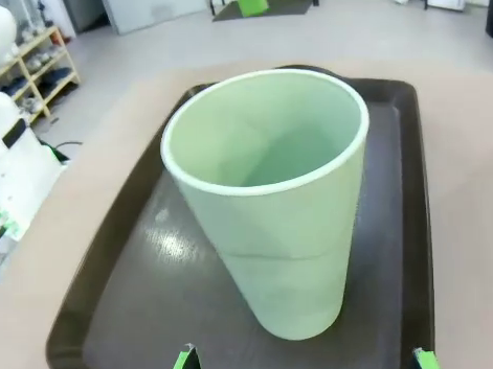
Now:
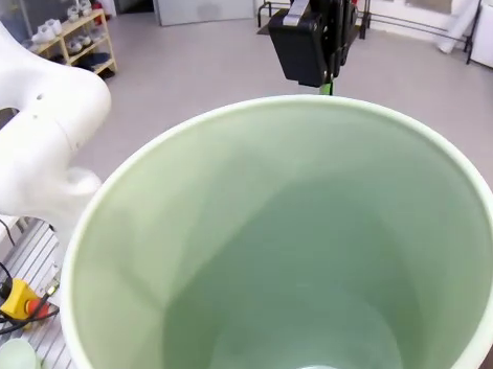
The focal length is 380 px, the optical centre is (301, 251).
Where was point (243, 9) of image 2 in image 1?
[195, 4]
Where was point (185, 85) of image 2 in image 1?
[147, 79]
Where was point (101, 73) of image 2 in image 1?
[65, 87]
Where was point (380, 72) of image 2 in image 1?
[338, 30]
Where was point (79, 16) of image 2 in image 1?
[33, 35]
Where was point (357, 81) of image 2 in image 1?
[315, 41]
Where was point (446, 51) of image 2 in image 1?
[402, 2]
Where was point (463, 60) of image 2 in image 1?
[420, 7]
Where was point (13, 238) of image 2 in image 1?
out of view
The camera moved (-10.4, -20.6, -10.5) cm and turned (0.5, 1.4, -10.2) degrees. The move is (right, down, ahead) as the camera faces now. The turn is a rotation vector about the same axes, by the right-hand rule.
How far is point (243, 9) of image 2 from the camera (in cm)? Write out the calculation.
Same point in image 1: (195, 4)
Lens distortion: too large to triangulate
Depth ~ 334.8 cm
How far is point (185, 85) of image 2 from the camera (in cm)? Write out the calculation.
Same point in image 1: (147, 79)
Lens distortion: too large to triangulate
Depth ~ 253.7 cm
